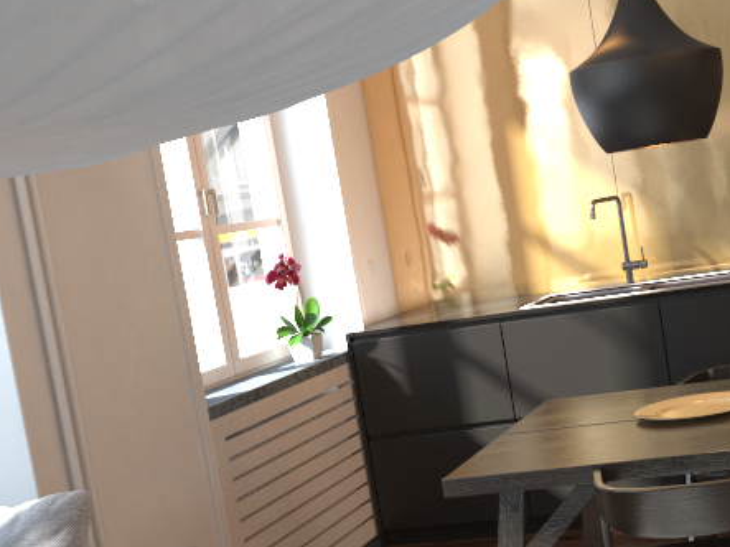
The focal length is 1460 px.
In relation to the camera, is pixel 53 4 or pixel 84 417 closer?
pixel 53 4

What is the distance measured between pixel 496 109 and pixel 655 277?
39.1 inches

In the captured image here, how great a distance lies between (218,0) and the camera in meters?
0.85

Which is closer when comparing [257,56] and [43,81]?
[43,81]

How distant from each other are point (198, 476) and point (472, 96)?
2375mm

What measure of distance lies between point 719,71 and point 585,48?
2393 millimetres

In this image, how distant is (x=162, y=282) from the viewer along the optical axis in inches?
183

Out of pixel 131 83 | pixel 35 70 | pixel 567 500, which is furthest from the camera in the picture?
pixel 567 500

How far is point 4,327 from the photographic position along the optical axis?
153 inches

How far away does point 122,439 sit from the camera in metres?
4.30

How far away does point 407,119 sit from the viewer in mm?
6427

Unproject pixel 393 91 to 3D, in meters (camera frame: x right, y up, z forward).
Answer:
(0.13, 0.79, 6.44)

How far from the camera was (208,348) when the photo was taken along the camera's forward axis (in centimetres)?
2572

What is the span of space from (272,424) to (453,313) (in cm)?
109

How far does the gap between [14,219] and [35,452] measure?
0.61m

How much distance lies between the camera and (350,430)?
581 cm

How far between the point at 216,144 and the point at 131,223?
5072 centimetres

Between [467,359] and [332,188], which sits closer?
[467,359]

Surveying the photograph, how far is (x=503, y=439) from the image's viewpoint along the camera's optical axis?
4.01m

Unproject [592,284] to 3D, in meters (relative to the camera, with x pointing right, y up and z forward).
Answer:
(0.97, -0.04, 6.20)

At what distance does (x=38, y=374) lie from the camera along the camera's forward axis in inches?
156

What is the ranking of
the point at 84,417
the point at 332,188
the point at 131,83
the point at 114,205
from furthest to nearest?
the point at 332,188 → the point at 114,205 → the point at 84,417 → the point at 131,83

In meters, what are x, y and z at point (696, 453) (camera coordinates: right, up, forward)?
(0.77, -0.42, 3.34)
